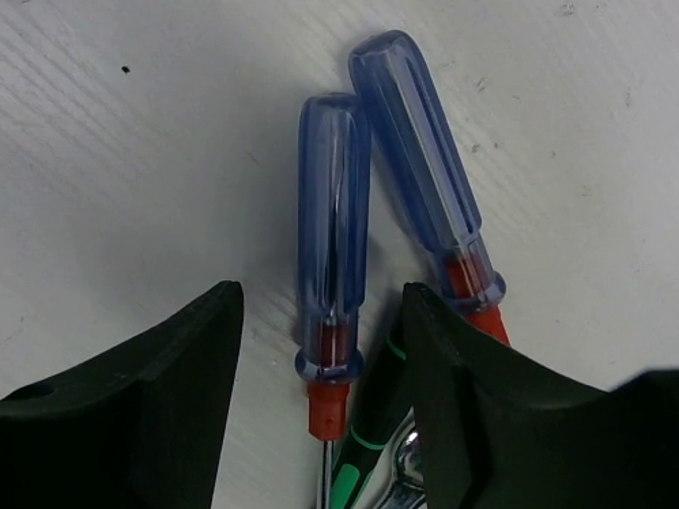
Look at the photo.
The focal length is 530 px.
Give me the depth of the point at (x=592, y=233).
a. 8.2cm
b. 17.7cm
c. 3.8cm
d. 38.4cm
b. 17.7cm

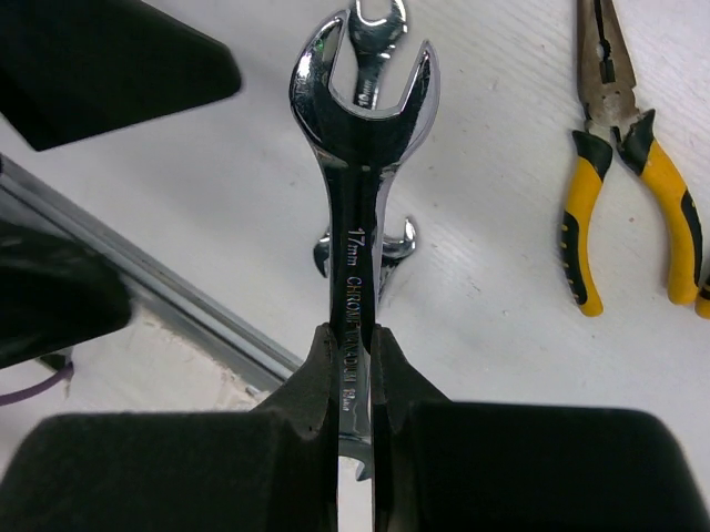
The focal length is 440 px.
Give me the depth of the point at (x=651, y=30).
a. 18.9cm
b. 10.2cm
a. 18.9cm

